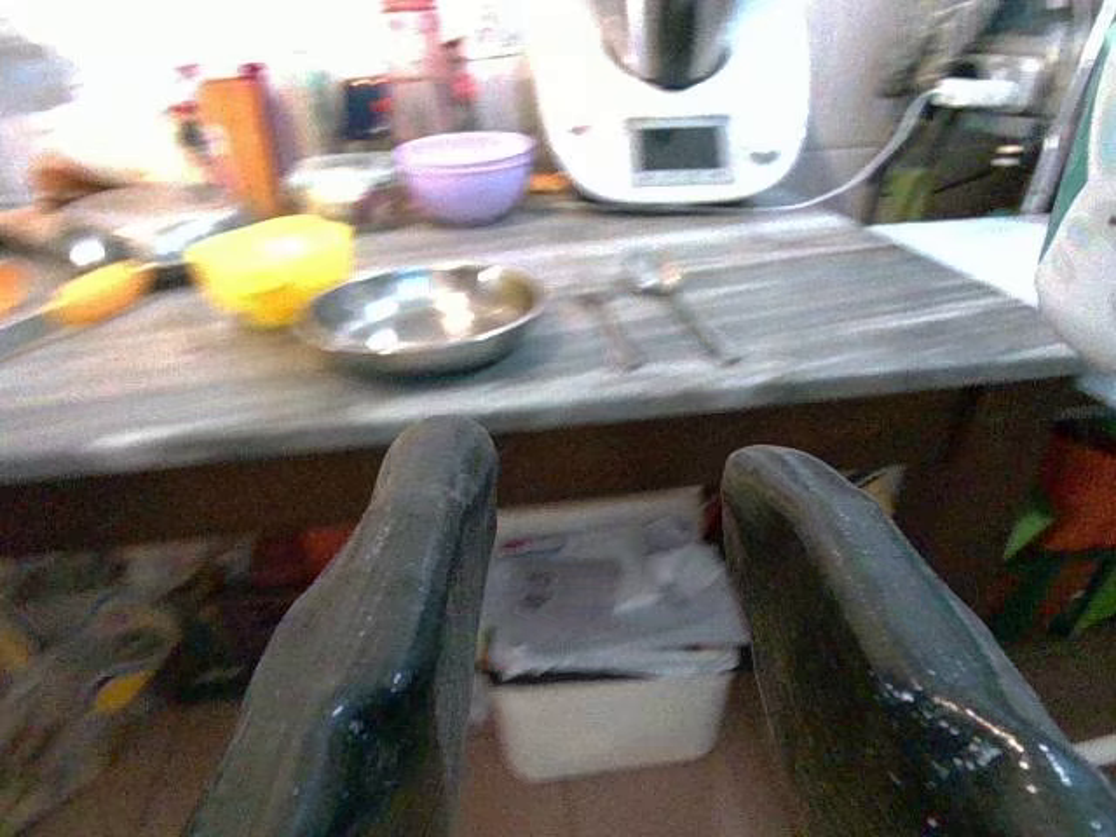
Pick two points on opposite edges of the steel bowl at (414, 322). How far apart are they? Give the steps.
True size ≈ 14.1 cm
Opposite edges: (298, 328), (537, 316)
Size in the image = √((537 - 298)² + (328 - 316)²) = 239 px
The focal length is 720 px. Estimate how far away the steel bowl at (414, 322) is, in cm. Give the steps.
Distance = focal length × true size / size in the image = 720 × 14.1 / 239 = 42.5 cm
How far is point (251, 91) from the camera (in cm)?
66.0
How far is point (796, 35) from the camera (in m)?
0.751
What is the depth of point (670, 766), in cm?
92.7
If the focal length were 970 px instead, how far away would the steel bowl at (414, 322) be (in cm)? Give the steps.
Distance = focal length × true size / size in the image = 970 × 14.1 / 239 = 57.2 cm
